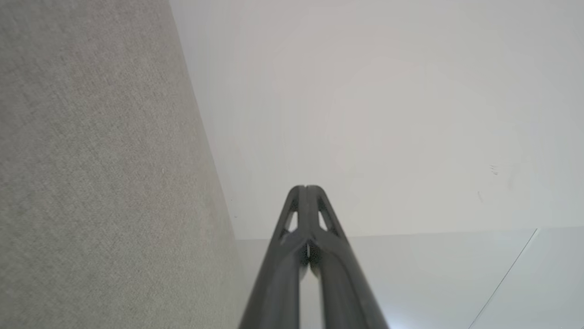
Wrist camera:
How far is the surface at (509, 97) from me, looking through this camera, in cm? roughly 54.9 cm
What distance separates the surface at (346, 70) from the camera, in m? roughly 0.551 m
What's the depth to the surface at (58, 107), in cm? roughly 17.2 cm
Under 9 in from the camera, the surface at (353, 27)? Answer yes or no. no
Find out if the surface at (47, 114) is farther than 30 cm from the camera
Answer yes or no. no
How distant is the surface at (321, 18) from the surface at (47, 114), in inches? roughly 17.7 in
